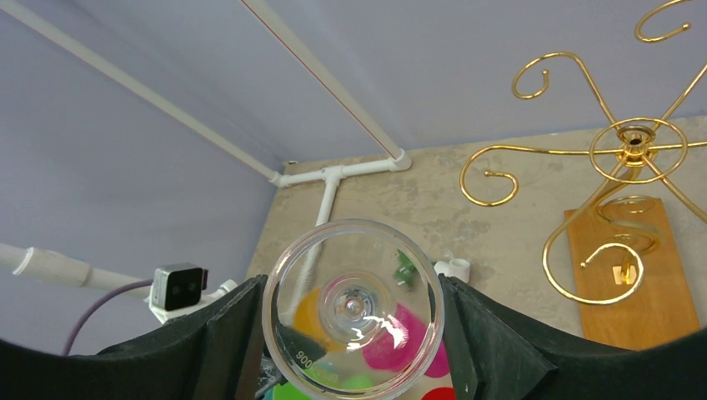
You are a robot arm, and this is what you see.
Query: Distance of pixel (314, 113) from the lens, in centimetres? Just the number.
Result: 80.4
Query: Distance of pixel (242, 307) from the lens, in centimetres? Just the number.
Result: 10.4
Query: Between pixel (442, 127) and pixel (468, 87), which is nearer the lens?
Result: pixel (468, 87)
